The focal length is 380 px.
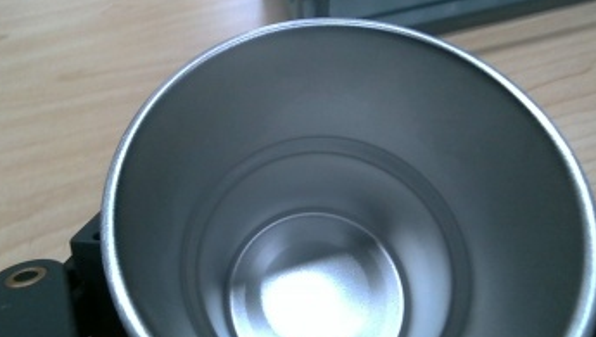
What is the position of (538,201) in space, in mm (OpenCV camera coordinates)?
(41, 6, 65)

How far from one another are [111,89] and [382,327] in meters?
0.203

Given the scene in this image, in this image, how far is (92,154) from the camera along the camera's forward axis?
0.198m

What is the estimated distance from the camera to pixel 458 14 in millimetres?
235

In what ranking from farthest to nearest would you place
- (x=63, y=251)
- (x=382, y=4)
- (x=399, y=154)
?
(x=382, y=4)
(x=63, y=251)
(x=399, y=154)

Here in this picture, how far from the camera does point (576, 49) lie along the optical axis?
9.38 inches

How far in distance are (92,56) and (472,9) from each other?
0.240m

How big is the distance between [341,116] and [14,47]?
10.23 inches

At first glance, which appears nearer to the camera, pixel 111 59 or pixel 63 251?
pixel 63 251

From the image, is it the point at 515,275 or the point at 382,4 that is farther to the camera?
the point at 382,4

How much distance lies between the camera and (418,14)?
23.3 centimetres

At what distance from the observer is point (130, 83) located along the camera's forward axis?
22.5cm

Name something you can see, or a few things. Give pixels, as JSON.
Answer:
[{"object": "cup", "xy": [351, 209]}]

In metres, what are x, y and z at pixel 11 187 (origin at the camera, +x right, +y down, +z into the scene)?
(-0.148, 0.010, 0.187)

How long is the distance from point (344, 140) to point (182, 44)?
0.615 feet

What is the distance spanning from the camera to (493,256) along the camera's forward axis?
0.073 metres

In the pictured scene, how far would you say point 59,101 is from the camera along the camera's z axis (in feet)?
0.716

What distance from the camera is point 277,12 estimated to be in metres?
0.258
